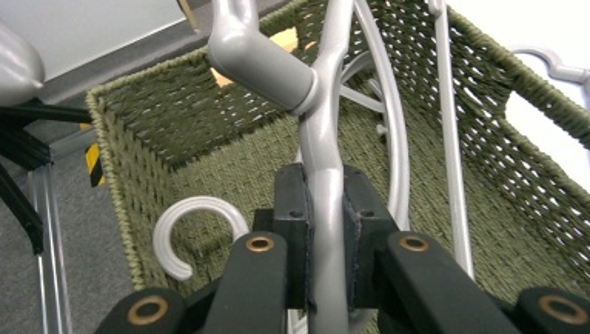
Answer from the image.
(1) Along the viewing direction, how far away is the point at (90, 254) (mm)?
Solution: 954 mm.
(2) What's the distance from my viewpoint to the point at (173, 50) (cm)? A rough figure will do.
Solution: Close to 132 cm.
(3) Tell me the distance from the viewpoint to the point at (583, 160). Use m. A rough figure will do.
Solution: Somewhere near 0.29 m.
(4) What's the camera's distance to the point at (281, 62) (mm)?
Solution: It's roughly 83 mm from the lens.
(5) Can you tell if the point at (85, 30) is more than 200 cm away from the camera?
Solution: No
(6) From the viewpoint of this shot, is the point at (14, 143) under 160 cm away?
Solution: Yes
